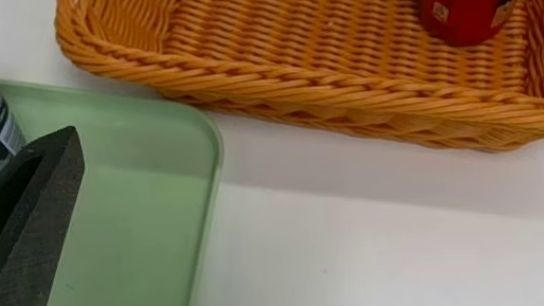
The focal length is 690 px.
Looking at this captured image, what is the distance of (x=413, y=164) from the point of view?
1.324 ft

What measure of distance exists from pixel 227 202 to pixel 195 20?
0.124 meters

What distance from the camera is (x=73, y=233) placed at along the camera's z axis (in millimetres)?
375

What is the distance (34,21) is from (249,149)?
168 mm

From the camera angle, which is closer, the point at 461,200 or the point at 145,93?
the point at 461,200

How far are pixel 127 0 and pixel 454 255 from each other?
0.232m

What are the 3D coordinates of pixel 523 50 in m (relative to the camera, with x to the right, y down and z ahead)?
(0.158, -0.064, 0.430)

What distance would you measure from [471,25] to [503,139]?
0.244 feet

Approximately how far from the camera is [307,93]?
32.3cm

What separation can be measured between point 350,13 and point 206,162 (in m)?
0.138

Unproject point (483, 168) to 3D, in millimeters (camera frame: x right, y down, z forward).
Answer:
(124, 9, 403)

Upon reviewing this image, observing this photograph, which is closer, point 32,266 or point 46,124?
point 32,266

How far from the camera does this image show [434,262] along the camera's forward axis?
1.224 feet

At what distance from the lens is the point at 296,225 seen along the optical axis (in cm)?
38.2

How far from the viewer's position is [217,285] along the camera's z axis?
1.196 ft

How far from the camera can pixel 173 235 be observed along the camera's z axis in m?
0.376

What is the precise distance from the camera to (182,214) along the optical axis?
0.382 metres

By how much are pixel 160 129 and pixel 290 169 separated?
0.081 metres

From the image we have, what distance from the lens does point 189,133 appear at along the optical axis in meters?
0.408

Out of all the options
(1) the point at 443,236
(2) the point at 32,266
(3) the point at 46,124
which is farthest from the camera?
(3) the point at 46,124

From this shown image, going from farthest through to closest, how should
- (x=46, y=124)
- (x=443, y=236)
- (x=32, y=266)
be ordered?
(x=46, y=124) > (x=443, y=236) > (x=32, y=266)

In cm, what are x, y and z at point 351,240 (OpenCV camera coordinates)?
(4.4, 4.9, 37.9)
